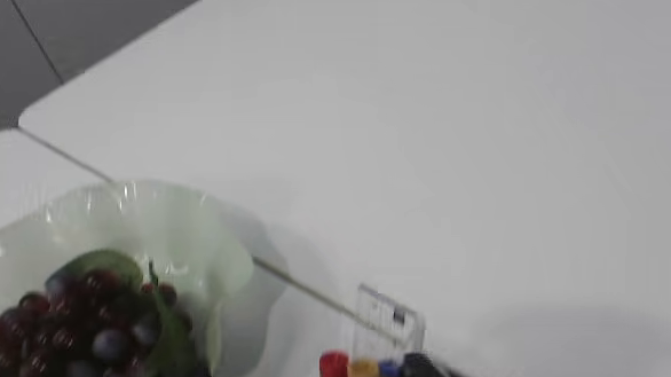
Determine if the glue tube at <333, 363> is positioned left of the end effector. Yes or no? no
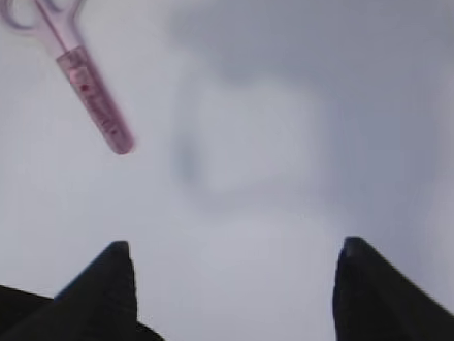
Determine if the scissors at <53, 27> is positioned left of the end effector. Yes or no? yes
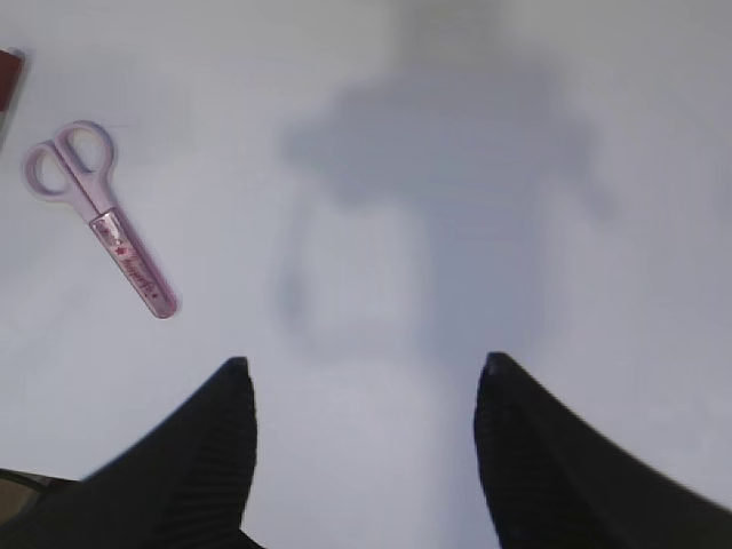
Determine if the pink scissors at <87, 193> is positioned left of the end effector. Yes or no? yes
